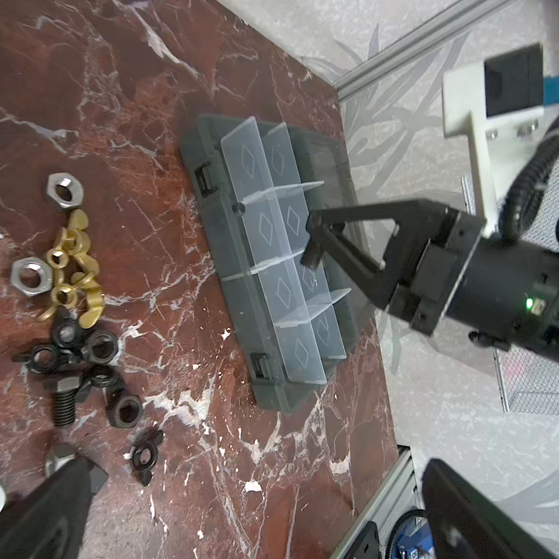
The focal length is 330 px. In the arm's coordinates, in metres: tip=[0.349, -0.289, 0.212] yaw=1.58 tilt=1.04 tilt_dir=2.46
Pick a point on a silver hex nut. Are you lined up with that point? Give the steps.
Silver hex nut: at (64, 188)
Spot straight below the gripper: (37, 427)
Offset right in the image: about -0.008 m (measured parallel to the ground, though from here the point appears right of the landing spot)
Offset up in the image: about 0.164 m
Image right, in the arm's axes = (cos(yaw), sin(yaw)) = (cos(1.58), sin(1.58)) = (-0.009, 1.000)
Image up, in the arm's axes = (-sin(yaw), cos(yaw)) = (-1.000, -0.009)
Move = offset right * image right + offset up * image up = -0.008 * (-0.009, 1.000) + 0.164 * (-1.000, -0.009) = (-0.164, -0.009) m
Target = tip + move = (0.349, -0.289) + (-0.164, -0.009) = (0.185, -0.298) m
Length of the move = sqrt((-0.164)^2 + (-0.009)^2) = 0.164 m
Lined up (within 0.02 m)? 0.164 >= 0.02, so no
